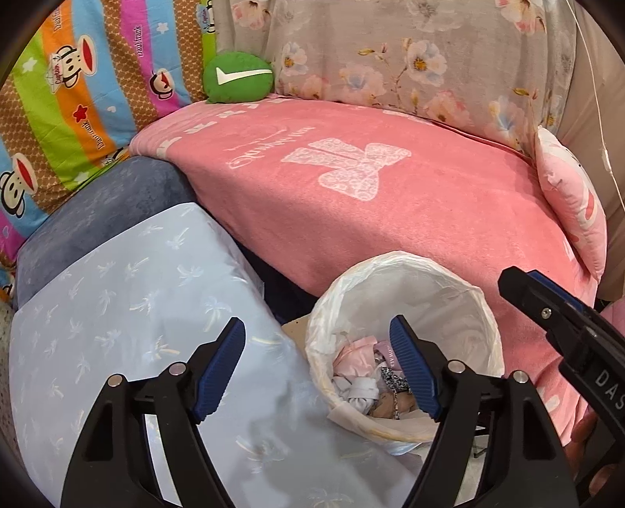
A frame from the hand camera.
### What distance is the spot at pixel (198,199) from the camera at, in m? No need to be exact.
0.68

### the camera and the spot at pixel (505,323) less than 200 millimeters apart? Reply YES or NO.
NO

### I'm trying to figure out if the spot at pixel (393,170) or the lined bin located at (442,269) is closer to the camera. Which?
lined bin located at (442,269)

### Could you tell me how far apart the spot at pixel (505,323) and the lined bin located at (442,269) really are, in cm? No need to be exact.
15

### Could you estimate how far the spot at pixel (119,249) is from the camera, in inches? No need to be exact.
14

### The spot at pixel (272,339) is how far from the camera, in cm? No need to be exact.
26

